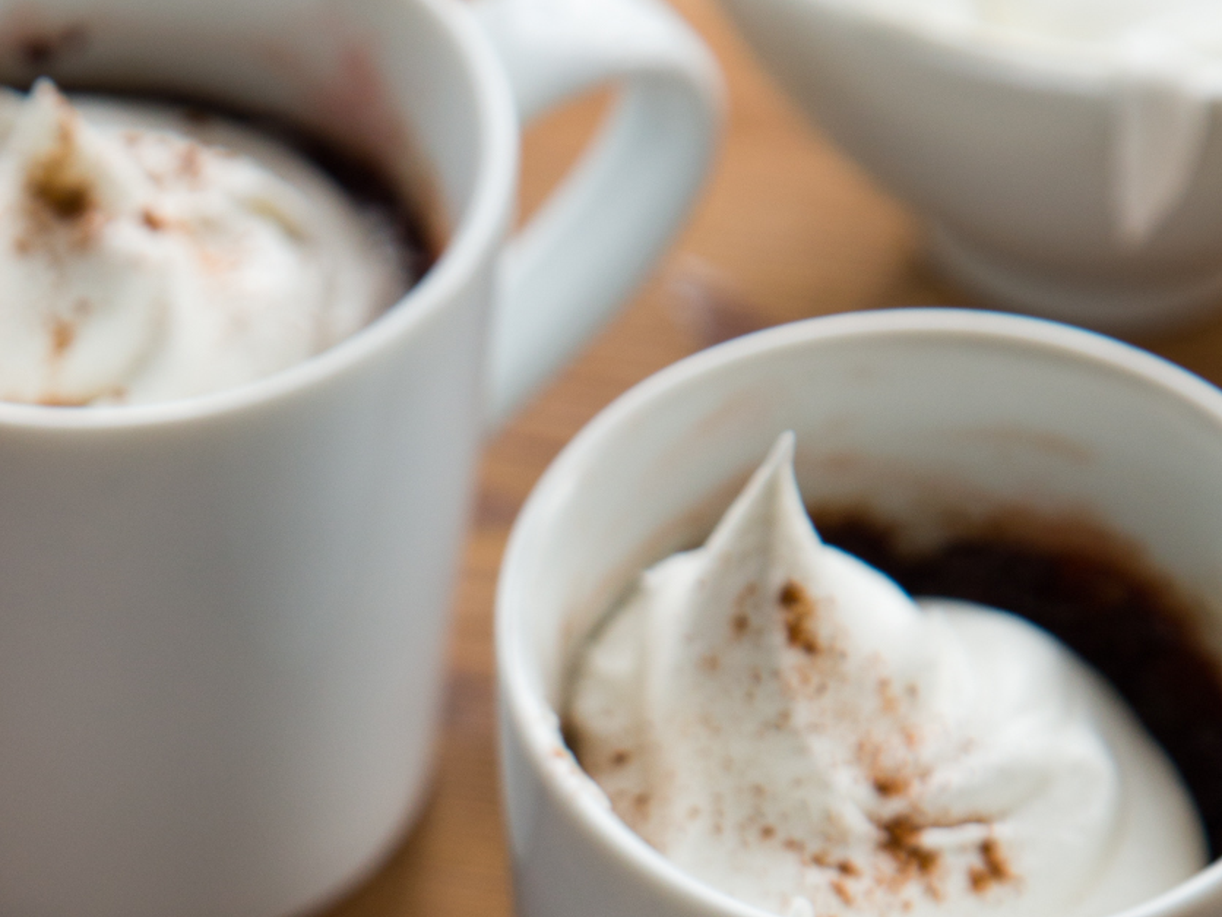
- the whipped cream dollop at (867, 743) depth value (mm): 478
